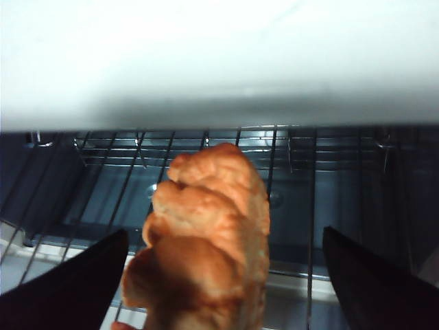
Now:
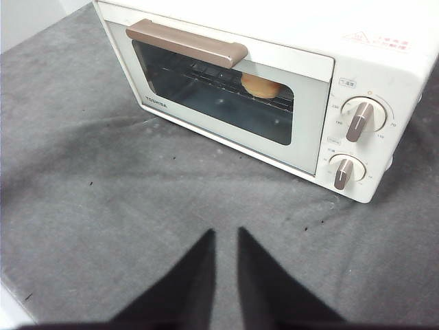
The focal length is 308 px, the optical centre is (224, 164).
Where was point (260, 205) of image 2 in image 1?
out of view
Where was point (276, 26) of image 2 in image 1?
out of view
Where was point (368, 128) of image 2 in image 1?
out of view
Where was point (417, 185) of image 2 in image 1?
out of view
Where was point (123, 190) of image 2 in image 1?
out of view
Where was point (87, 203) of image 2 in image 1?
out of view
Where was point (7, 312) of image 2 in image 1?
out of view
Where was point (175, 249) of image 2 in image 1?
out of view
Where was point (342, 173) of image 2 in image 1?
out of view
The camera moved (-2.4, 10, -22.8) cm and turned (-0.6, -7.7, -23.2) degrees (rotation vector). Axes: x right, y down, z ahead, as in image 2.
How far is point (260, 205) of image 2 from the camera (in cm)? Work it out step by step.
Same point in image 1: out of view, so can't triangulate
Depth ≈ 39.7 cm
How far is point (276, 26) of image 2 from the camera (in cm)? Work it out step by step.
Same point in image 1: out of view, so can't triangulate
Depth ≈ 26.9 cm
